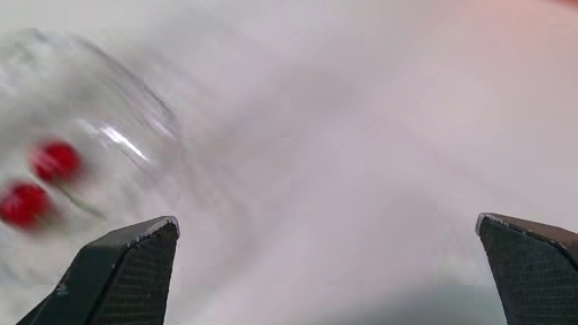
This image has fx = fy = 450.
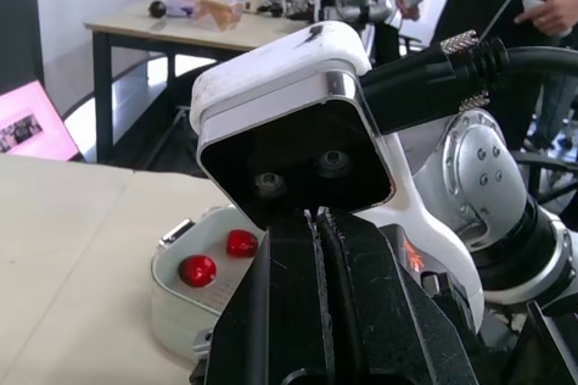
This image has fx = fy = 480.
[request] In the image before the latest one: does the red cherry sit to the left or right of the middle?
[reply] left
